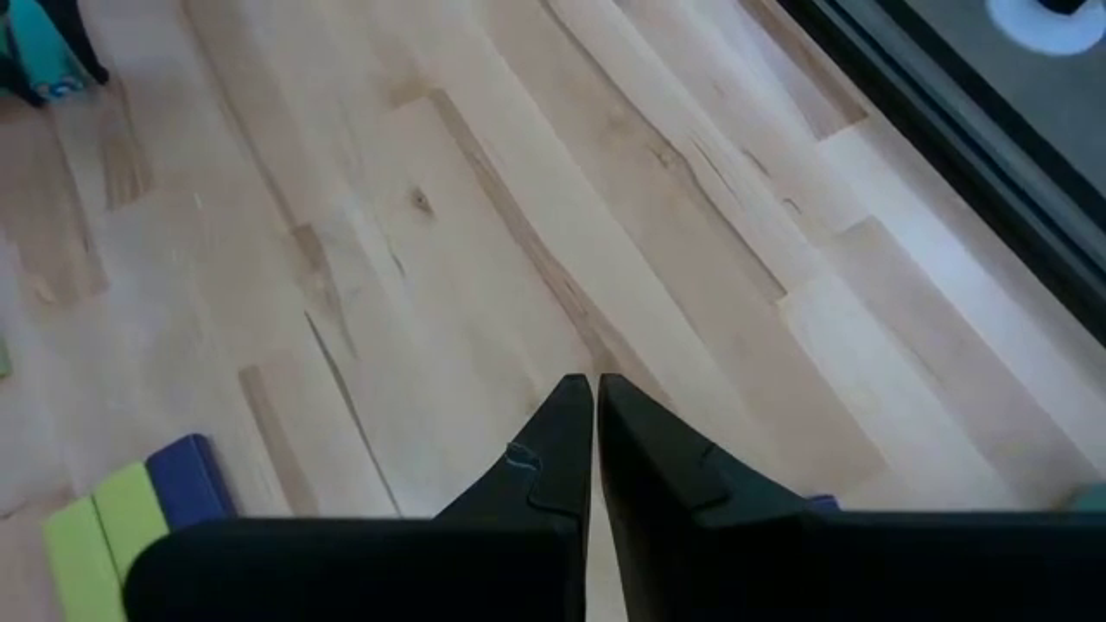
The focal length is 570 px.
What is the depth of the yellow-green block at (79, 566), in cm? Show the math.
Physical size ≈ 2.5 cm
Endpoints: (53, 575), (109, 557)
Size in the image = √((109 − 53)² + (575 − 557)²) = 59 px
Distance from the camera = focal length × physical size / size in the image = 570 × 2.5 / 59 = 24.2 cm
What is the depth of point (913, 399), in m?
0.287
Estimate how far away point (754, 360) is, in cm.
29.5
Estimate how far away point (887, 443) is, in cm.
28.0
